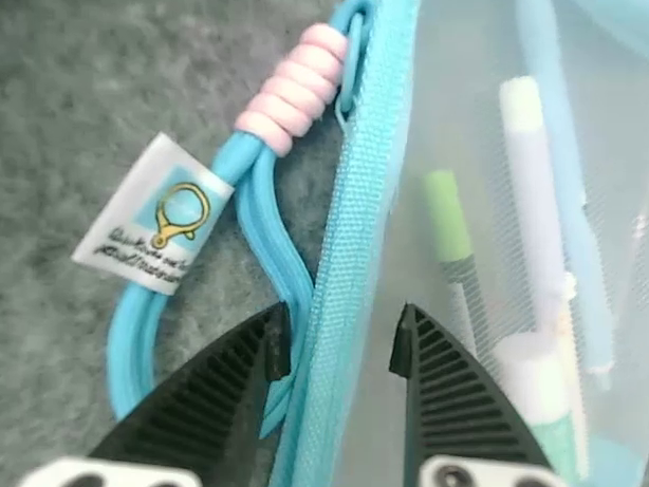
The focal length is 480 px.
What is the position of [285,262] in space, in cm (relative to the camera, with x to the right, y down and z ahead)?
(-1.0, 0.5, 12.7)

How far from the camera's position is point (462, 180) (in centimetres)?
15.0

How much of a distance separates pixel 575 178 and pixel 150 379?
0.494ft

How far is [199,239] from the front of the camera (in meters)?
0.116

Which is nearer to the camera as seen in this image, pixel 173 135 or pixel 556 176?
pixel 173 135

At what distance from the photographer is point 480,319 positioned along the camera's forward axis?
15.3 cm

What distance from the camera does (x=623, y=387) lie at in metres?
0.185

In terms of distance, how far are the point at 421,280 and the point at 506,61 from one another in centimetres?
7.5

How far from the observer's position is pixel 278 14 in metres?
0.125

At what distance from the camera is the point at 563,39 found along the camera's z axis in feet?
0.521

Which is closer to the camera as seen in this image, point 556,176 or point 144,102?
point 144,102

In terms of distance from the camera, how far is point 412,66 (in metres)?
0.136

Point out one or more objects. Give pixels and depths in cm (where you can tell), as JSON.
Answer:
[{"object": "paper tag", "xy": [151, 214], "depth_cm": 10.9}, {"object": "teal cord", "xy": [142, 330]}]

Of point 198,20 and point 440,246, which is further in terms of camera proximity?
point 440,246

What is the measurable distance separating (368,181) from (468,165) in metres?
0.044

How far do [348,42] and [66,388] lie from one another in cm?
11.3

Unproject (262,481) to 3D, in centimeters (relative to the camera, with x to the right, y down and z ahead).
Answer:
(-1.7, 6.5, 13.2)

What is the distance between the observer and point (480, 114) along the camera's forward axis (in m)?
0.150
